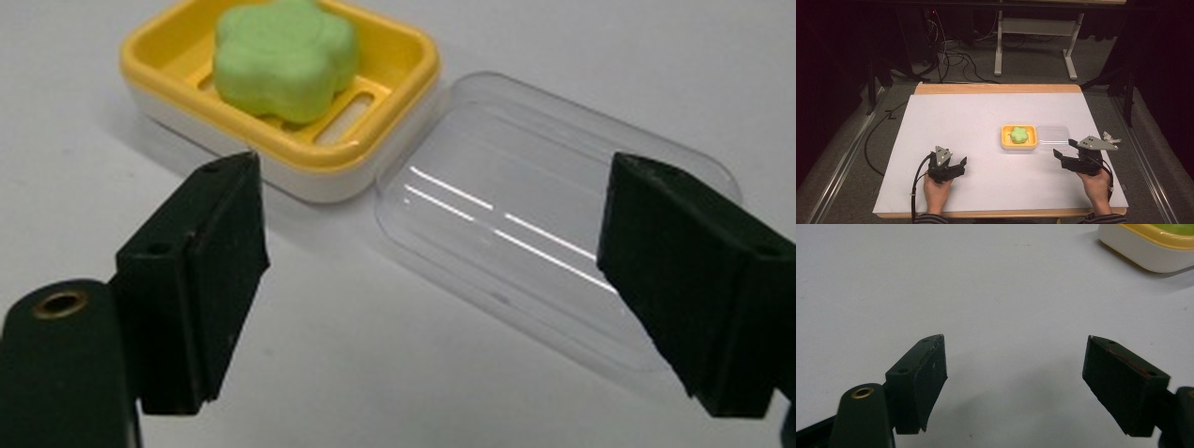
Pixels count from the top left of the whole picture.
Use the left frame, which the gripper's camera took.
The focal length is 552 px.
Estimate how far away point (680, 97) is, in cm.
27.9
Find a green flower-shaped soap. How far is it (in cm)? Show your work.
Location: (287, 56)
Edges: (214, 37), (354, 74)
Size in pixels = sqrt((354 - 214)^2 + (74 - 37)^2) = 145 px
Real size ≈ 6.3 cm
Distance from the camera = focal length * real size / size in pixels = 552 * 6.3 / 145 = 24.0 cm
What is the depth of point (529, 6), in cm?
33.0
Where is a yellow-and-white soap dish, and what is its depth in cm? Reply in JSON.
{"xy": [324, 160], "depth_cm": 20.6}
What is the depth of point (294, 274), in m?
0.212
